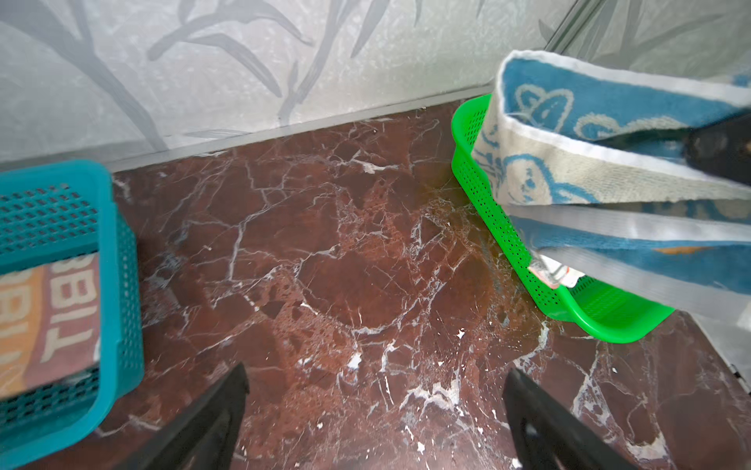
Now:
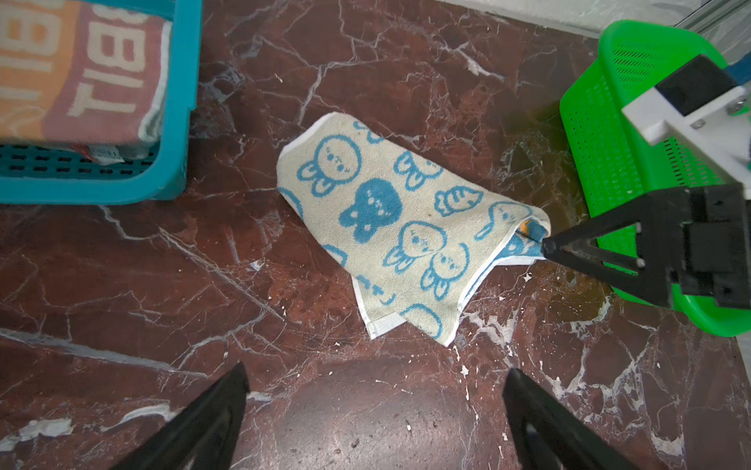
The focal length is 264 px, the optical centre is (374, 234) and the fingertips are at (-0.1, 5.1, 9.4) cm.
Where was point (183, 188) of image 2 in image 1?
[143, 374]
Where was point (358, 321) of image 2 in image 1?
[311, 436]
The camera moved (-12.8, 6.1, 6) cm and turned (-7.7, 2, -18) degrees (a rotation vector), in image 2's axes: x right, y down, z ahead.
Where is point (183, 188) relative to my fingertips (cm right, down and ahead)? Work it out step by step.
Match in image 1: (143, 374)
Lens distortion: small
Corrected for the turn = (143, 374) rotated by (7.7, -2, 18) degrees = (110, 259)
Parallax in x = 110 - 183 = -73 px
Pixels from centre = 110 - 374 = -264 px
Depth = (focal length × move right - pixels from centre × move ahead) / parallax = (264 × (-12.8) - (-264) × 6) / (-73) = (-3379.2 - (-1584)) / (-73) = -1795.2 / (-73) = 24.6 cm
Right of the camera ≈ -17.8 cm
Down from the camera ≈ -4.0 cm
From the fingertips = (right, down, depth) - fingertips = (-17.8, -4.0, 24.6) - (-0.1, 5.1, 9.4) = (-17.7, -9.1, 15.2) cm
Between the fingers? no
